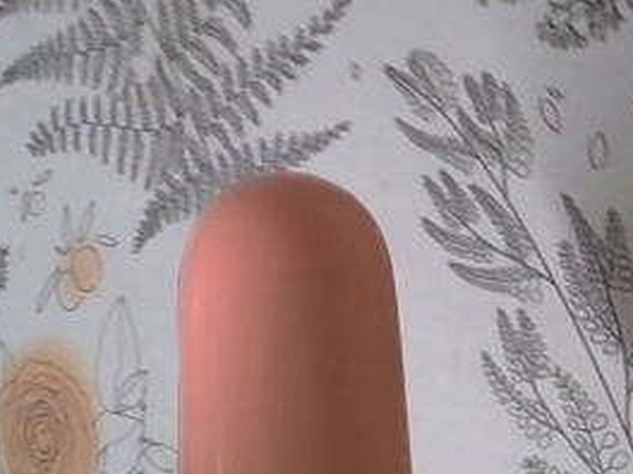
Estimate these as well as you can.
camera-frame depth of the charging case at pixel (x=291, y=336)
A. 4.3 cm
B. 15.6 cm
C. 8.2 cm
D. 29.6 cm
C
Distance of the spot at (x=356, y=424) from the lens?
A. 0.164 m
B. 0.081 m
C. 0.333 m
B
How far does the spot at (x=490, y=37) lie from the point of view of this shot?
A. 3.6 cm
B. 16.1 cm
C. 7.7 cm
B
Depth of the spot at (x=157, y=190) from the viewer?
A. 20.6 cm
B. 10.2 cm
A
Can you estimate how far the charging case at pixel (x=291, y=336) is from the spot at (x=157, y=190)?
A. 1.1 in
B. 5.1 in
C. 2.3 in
B
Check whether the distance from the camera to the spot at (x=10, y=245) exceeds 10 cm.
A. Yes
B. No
A
